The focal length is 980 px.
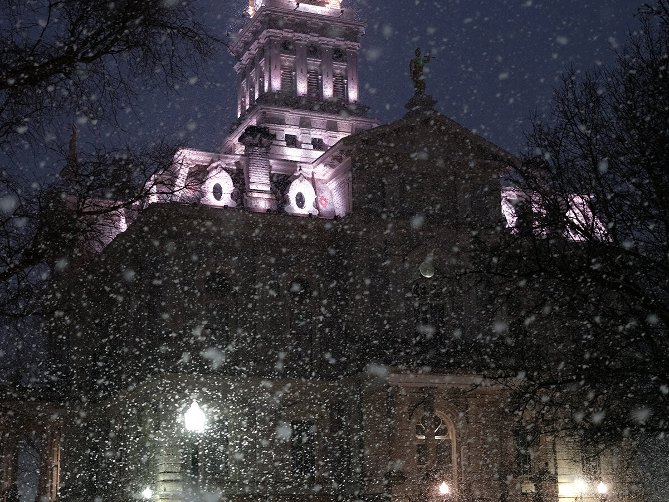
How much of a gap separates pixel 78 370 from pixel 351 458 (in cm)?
1850

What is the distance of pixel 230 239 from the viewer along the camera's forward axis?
158ft

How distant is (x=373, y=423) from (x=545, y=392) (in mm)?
26069

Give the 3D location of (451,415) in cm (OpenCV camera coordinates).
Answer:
(528, 742, 4448)

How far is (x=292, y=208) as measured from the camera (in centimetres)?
5462

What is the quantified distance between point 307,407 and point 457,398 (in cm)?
781

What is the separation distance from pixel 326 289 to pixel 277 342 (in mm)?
3858

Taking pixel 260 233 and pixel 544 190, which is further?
pixel 260 233

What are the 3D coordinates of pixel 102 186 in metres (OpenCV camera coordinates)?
(-3.81, -1.05, 15.99)

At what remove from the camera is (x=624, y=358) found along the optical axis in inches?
712

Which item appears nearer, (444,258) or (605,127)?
(605,127)

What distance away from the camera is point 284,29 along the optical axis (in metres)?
67.4

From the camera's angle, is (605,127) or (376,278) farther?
(376,278)

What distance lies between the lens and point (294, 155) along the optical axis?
63.1 metres

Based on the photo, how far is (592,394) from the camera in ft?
58.3

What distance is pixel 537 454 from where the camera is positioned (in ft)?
148

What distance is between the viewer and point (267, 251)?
49.1 m

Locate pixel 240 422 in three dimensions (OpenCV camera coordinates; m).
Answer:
(-4.31, 7.89, 45.02)

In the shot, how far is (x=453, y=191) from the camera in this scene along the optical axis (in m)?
50.8

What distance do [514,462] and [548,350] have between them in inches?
498

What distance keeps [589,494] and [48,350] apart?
32081 mm
